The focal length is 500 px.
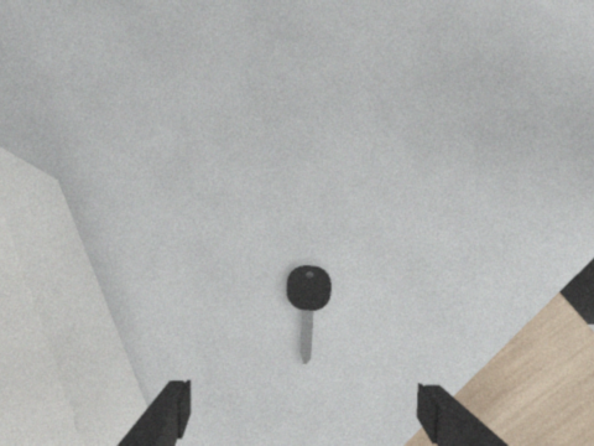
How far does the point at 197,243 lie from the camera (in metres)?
0.29

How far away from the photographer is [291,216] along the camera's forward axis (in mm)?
288

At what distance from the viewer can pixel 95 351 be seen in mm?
241

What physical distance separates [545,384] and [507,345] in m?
0.03

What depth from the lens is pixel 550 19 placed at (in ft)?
1.00

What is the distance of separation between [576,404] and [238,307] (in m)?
0.18

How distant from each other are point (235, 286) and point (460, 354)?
125mm

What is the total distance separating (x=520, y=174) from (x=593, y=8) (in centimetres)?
11.2

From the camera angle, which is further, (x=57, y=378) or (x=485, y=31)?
(x=485, y=31)

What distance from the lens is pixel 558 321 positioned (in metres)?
0.27

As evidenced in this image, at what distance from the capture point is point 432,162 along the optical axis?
0.953ft

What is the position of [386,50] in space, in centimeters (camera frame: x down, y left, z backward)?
(-10.4, -5.4, -30.7)

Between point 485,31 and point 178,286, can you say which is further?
point 485,31

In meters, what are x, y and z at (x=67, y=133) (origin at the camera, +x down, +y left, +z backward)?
(-0.057, 0.146, -0.309)

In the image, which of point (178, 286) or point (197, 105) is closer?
point (178, 286)

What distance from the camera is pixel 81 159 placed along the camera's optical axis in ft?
1.00

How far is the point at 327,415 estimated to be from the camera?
264 millimetres

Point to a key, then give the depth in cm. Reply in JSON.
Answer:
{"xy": [308, 300], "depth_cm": 27.4}
